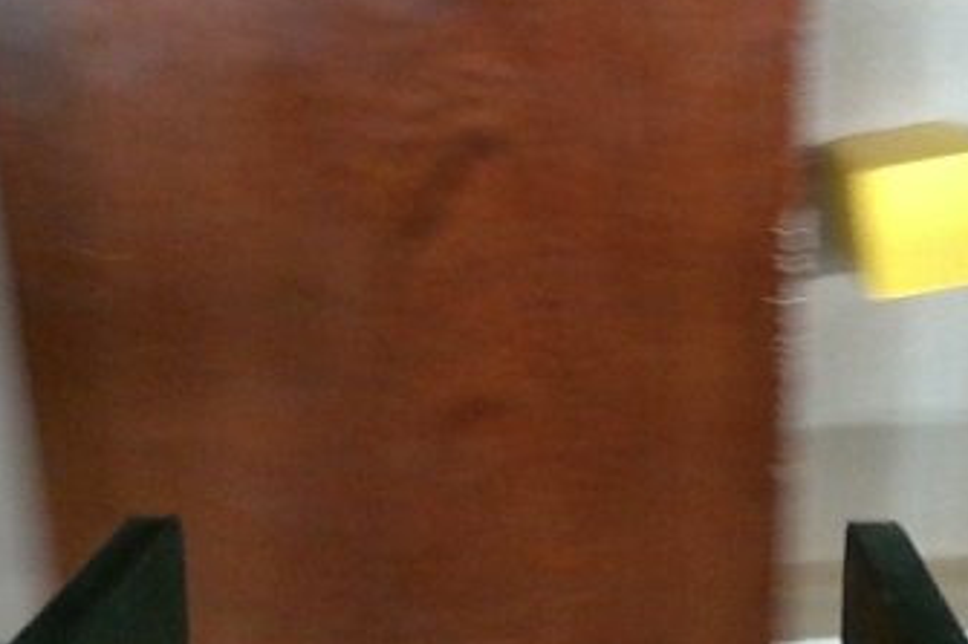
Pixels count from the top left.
- how far do I still have to push forward to be even with the block at (926, 209)
I need it in meters. Return JSON.
- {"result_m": 0.238}
- Give me the in-plane correction for aiming the gripper at the block at (926, 209). I need it in meters. Return JSON. Use signs: + is right and up.
- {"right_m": 0.132, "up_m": 0.023}
